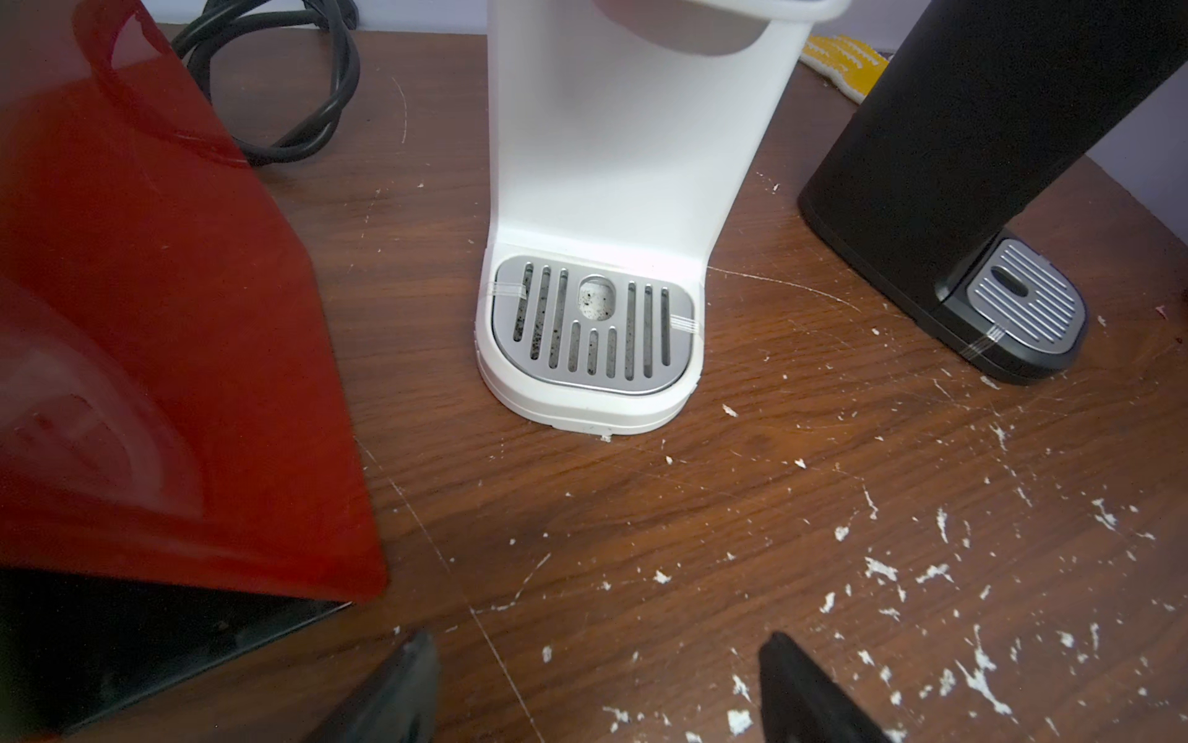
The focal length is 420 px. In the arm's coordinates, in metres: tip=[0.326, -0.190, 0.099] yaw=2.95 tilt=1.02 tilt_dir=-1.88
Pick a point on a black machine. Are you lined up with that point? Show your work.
Black machine: at (1008, 81)
Where the gripper would land if lowered straight down: (553, 637)
Gap right in the image: about 0.206 m
Gap up in the image: about 0.228 m
Image right, in the arm's axes = (cos(yaw), sin(yaw)) = (cos(2.95), sin(2.95)) = (-0.982, 0.190)
Image up, in the arm's axes = (-sin(yaw), cos(yaw)) = (-0.190, -0.982)
Move = gap right * image right + gap up * image up = 0.206 * (-0.982, 0.190) + 0.228 * (-0.190, -0.982) = (-0.246, -0.185) m
Goal = tip + move = (0.326, -0.190) + (-0.246, -0.185) = (0.080, -0.375) m
Distance to move = sqrt((-0.246)^2 + (-0.185)^2) = 0.308 m
Lined up (within 0.02 m)? 0.308 >= 0.02, so no
